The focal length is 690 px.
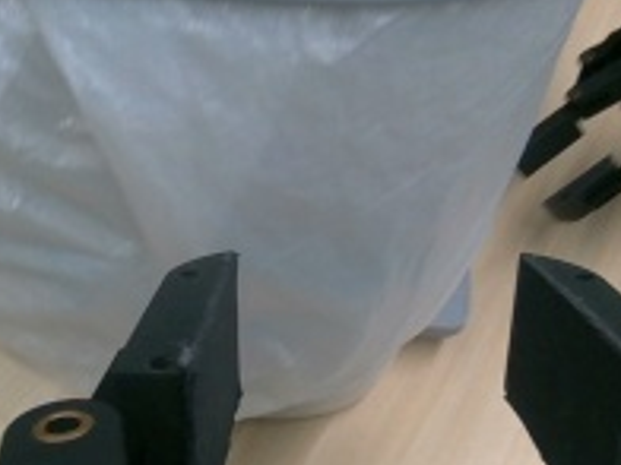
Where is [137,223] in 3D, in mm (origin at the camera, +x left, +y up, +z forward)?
(40, 2, 162)

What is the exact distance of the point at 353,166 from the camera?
6.03 inches

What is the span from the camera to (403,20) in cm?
13.6

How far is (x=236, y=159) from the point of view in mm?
148

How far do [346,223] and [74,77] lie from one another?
0.220 ft

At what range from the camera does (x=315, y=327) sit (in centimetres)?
18.3

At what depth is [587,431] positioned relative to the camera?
0.265ft

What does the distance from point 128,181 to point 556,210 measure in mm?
263

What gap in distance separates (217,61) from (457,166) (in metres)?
0.065

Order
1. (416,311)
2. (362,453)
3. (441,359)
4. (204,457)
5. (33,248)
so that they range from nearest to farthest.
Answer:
(204,457) < (33,248) < (416,311) < (362,453) < (441,359)

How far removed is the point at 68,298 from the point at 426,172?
0.096 m

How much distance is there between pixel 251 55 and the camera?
5.35 inches

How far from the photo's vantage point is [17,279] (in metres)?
0.175

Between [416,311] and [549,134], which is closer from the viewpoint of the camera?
[416,311]

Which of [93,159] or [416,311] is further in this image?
[416,311]

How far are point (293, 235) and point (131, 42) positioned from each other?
55 millimetres

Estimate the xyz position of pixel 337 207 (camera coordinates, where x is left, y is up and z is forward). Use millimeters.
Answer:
(-6, 6, 159)

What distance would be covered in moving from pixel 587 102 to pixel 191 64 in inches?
11.47

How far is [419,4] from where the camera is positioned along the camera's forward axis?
0.443 ft

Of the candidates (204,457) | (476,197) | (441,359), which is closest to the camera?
(204,457)

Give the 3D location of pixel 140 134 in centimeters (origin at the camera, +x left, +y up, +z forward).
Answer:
(3.5, 2.0, 14.3)

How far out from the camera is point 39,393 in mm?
329

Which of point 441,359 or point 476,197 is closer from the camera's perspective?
point 476,197
